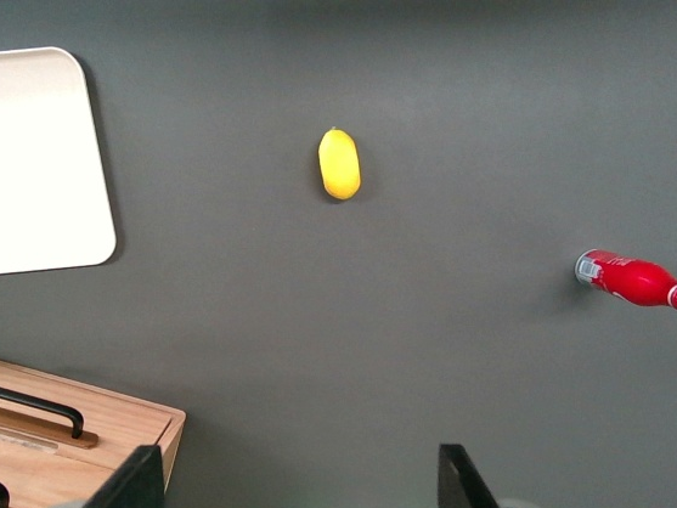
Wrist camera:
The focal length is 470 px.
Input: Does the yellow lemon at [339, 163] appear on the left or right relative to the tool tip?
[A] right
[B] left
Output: A
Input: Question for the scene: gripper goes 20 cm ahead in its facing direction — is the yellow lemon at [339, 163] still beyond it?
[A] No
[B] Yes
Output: B
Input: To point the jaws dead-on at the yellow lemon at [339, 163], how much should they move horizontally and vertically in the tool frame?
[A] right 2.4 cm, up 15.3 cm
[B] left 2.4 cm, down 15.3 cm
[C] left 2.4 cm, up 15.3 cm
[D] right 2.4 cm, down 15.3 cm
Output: A
